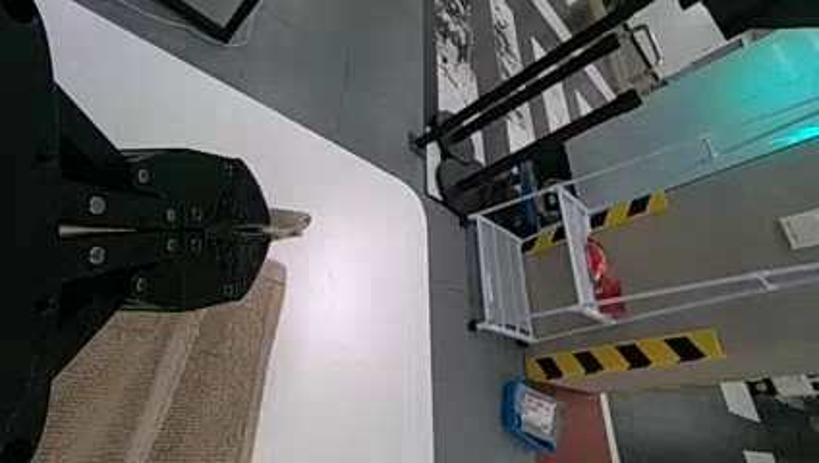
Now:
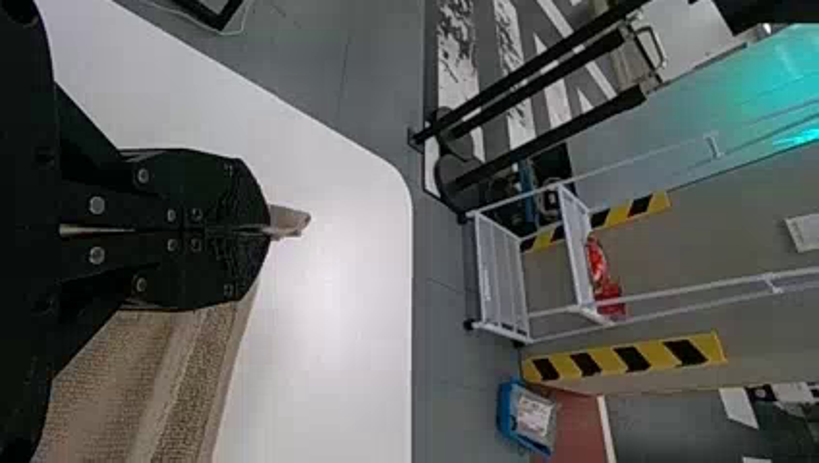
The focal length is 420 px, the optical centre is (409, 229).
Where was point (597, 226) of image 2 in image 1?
[597, 227]
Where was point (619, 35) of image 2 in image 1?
[615, 37]
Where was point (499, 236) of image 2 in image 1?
[501, 238]
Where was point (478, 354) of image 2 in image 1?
[482, 354]
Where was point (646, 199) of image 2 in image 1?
[644, 199]
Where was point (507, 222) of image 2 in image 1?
[508, 224]
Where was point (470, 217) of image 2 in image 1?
[472, 219]
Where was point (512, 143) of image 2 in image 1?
[512, 147]
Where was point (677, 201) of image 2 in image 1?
[674, 201]
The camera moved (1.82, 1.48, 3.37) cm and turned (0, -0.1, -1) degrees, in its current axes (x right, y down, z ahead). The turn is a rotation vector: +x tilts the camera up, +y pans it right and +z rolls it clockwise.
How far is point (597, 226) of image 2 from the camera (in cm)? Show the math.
In image 1: (597, 227)
Lens distortion: small
With the camera's turn undone = (597, 227) rotated by (0, 0.1, 1) degrees = (598, 230)
Shift in y = 230 - 226 = 4 px, too small to triangulate
Depth ≈ 196.7 cm
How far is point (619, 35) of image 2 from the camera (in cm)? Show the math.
In image 1: (615, 37)
Lens distortion: small
With the camera's turn undone = (615, 37) rotated by (0, 0.1, 1) degrees = (619, 40)
Shift in y = 40 - 35 = 5 px, too small to triangulate
Depth ≈ 166.2 cm
